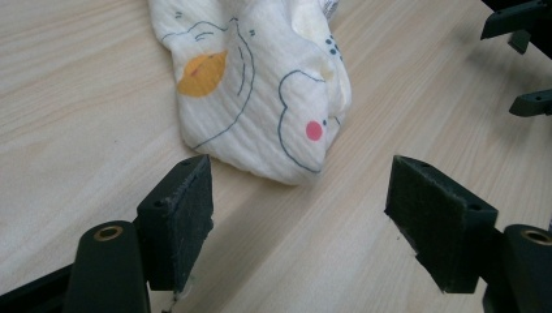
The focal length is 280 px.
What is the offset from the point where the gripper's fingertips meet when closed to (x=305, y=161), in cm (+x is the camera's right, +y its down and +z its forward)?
(0.4, -0.5, 1.8)

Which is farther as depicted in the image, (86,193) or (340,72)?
(340,72)

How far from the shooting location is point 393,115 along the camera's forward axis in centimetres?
20.8

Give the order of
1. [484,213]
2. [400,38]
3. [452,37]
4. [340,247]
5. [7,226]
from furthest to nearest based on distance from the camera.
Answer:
[452,37], [400,38], [340,247], [7,226], [484,213]

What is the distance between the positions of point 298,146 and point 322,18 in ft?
0.30

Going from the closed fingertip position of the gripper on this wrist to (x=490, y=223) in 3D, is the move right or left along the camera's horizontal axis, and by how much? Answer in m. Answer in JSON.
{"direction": "right", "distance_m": 0.041}

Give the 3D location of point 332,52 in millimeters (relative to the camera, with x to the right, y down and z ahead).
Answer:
(33, -60, 163)

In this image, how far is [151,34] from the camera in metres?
0.17

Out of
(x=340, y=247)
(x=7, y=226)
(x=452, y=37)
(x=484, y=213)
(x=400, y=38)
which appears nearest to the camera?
(x=484, y=213)

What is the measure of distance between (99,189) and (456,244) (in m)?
0.14

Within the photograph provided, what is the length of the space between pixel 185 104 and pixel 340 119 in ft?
0.30

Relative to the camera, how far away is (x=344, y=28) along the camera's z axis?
0.765 ft

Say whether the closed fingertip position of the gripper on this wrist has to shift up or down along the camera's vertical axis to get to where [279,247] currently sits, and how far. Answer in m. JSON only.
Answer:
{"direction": "down", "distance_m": 0.038}

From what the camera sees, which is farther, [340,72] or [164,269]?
[340,72]

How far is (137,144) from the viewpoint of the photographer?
14.1 centimetres

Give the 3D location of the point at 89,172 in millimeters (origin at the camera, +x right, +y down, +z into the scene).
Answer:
(-86, 7, 129)

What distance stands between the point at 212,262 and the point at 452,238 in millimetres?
99

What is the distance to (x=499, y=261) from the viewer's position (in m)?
0.06

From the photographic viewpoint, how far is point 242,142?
0.13m

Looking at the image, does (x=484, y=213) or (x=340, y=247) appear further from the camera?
(x=340, y=247)

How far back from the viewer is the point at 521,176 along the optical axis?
226 millimetres

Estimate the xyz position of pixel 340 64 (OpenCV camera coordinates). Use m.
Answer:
(0.037, -0.052, 0.161)

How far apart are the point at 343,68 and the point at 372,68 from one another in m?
0.08

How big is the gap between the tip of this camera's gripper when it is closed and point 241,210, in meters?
0.04

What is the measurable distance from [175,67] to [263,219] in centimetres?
9.7

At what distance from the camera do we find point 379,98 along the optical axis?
211 millimetres

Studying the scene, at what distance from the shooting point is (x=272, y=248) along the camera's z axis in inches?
5.56
